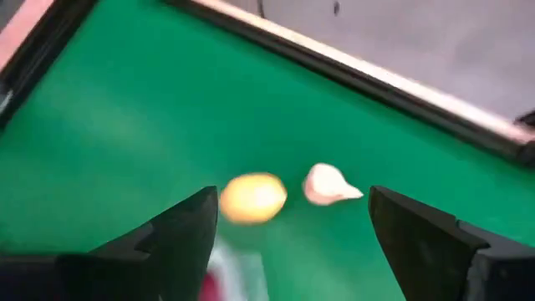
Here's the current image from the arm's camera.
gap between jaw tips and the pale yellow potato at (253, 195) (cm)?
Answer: Distance from the claw tips to the pale yellow potato at (253, 195) is estimated at 19.7 cm.
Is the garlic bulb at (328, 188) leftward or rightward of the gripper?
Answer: With the gripper as reference, the garlic bulb at (328, 188) sits to the right.
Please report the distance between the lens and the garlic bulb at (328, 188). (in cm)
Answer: The range from the camera to the garlic bulb at (328, 188) is 29.6 cm.
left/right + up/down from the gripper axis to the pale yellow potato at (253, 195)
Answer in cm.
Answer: The in-plane displacement from the gripper axis to the pale yellow potato at (253, 195) amounts to 3.0 cm left and 9.5 cm down.
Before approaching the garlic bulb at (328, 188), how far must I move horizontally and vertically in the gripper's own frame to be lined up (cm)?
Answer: In the gripper frame, pointing the fingers straight at the garlic bulb at (328, 188) calls for a shift of 5.1 cm right and 8.6 cm down.
